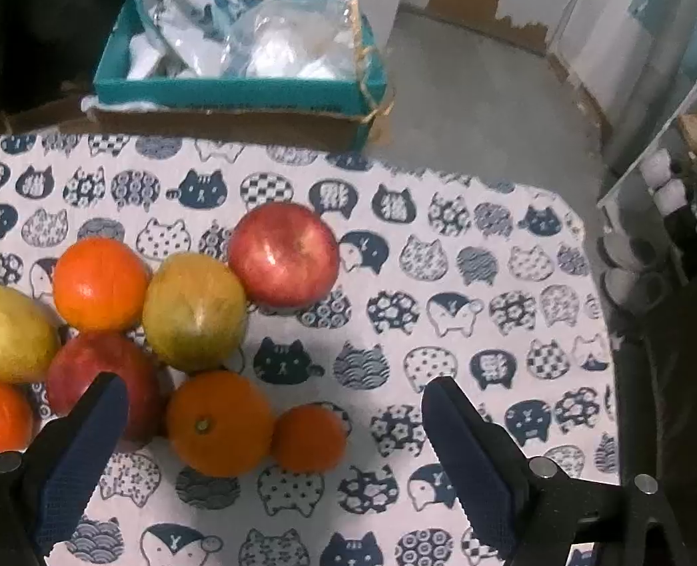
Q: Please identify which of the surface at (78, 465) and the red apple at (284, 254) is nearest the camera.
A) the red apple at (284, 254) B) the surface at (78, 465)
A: B) the surface at (78, 465)
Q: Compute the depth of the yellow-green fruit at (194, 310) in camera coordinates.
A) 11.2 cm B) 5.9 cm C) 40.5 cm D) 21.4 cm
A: D) 21.4 cm
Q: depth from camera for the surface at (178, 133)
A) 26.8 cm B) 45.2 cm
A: B) 45.2 cm
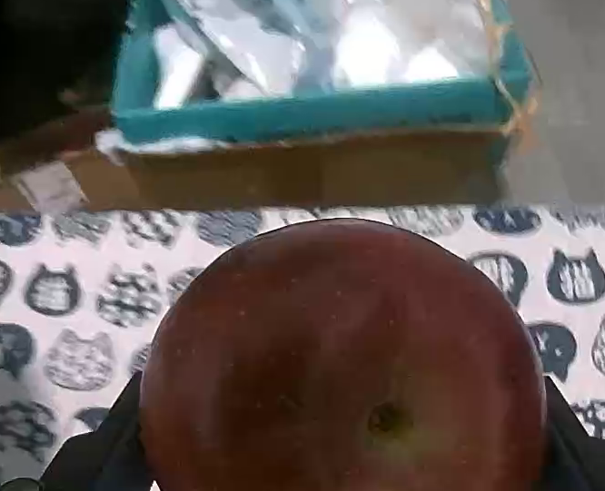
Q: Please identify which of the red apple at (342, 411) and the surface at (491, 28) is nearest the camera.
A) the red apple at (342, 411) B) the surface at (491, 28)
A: A) the red apple at (342, 411)
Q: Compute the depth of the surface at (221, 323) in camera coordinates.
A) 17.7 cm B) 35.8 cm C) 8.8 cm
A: C) 8.8 cm
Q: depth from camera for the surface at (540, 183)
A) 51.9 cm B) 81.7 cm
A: B) 81.7 cm
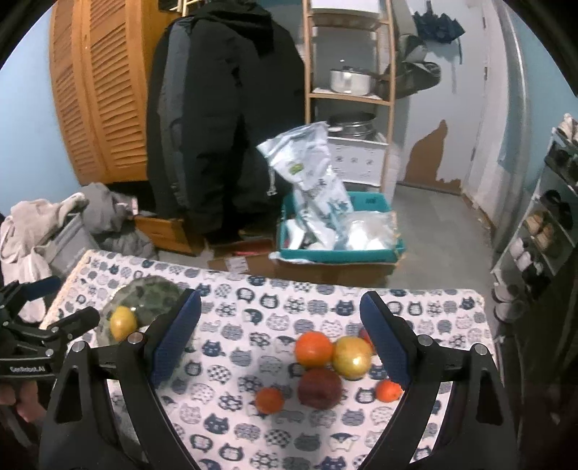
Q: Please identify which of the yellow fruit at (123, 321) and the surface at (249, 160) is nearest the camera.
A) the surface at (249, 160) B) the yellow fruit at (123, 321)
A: B) the yellow fruit at (123, 321)
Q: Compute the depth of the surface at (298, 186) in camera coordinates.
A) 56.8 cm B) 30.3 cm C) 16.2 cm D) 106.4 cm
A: A) 56.8 cm
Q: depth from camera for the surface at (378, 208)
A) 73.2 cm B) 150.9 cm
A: A) 73.2 cm
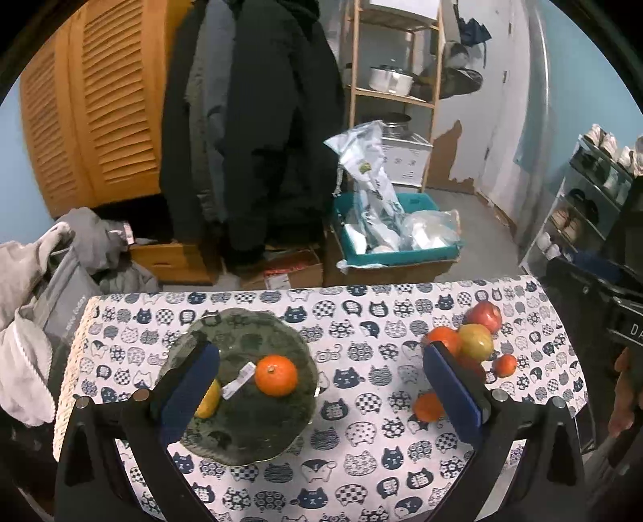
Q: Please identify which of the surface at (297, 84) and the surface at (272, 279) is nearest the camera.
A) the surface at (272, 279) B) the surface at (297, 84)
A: B) the surface at (297, 84)
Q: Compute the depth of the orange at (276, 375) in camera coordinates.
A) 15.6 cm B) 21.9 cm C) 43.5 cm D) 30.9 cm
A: D) 30.9 cm
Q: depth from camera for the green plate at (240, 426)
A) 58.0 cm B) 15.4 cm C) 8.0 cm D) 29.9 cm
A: D) 29.9 cm
